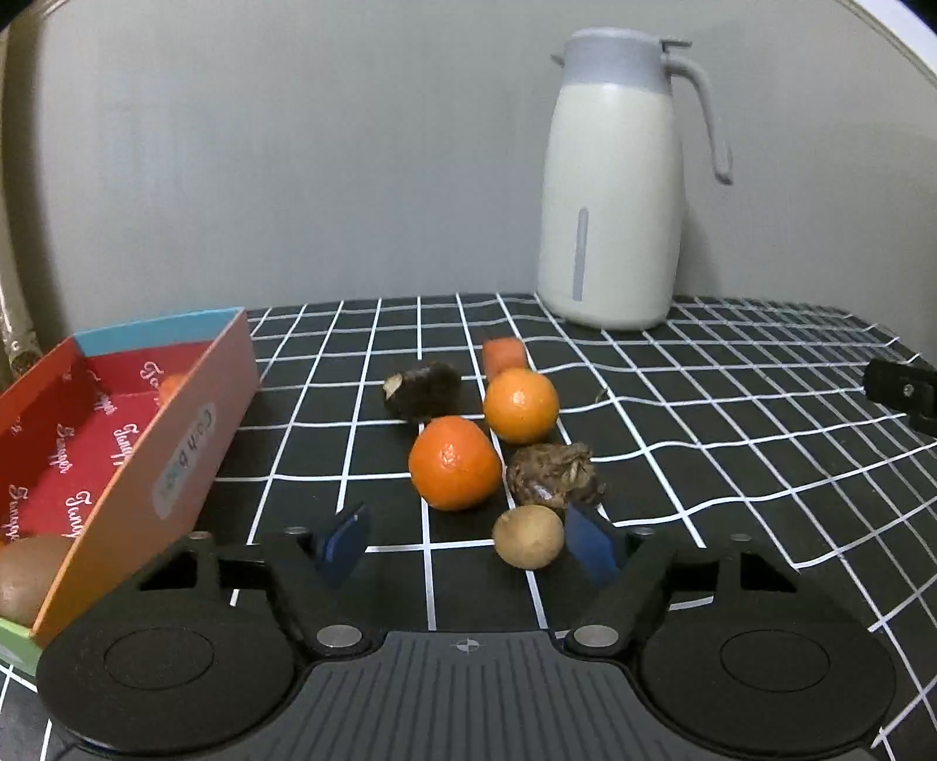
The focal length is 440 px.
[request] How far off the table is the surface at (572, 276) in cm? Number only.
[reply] 4
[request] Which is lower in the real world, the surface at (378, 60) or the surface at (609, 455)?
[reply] surface at (609, 455)
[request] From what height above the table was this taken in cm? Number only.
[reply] 14
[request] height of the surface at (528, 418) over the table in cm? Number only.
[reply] 2
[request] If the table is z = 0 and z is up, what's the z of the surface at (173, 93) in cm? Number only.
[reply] 27
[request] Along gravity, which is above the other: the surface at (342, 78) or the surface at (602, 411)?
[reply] surface at (342, 78)
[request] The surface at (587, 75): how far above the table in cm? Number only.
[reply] 21
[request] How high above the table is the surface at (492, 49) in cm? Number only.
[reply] 26
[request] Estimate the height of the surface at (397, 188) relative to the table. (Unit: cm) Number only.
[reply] 11
